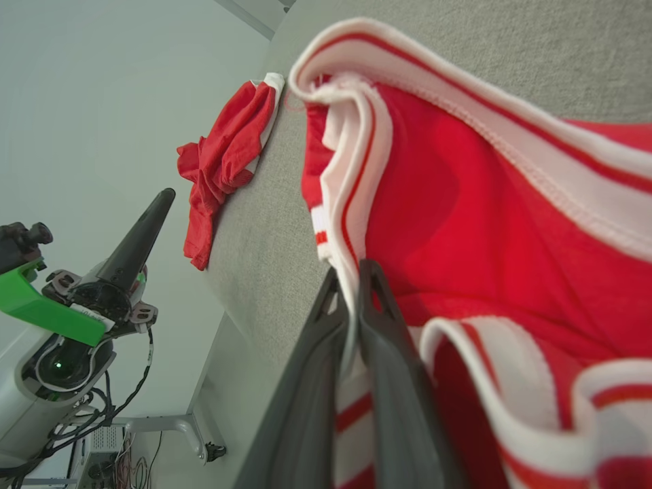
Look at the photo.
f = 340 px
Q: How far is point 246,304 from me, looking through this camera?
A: Roughly 0.332 m from the viewpoint.
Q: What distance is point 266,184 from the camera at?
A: About 0.350 m from the camera.
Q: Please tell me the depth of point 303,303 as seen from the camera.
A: 0.250 m from the camera.
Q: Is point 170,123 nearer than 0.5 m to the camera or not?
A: no
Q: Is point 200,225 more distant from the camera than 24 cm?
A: yes
